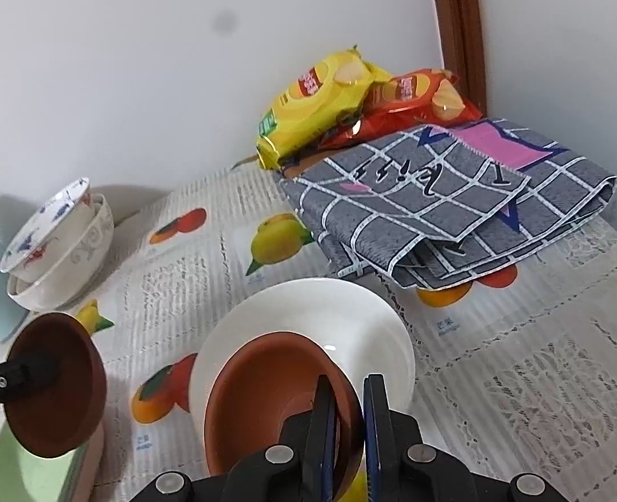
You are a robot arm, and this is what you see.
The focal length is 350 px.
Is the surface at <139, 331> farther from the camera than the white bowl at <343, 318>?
yes
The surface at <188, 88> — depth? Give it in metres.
0.461
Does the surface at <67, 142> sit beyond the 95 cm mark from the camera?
no
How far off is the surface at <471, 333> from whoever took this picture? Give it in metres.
0.216
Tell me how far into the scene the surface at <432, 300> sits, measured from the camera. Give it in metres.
0.242
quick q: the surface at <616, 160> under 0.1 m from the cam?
no
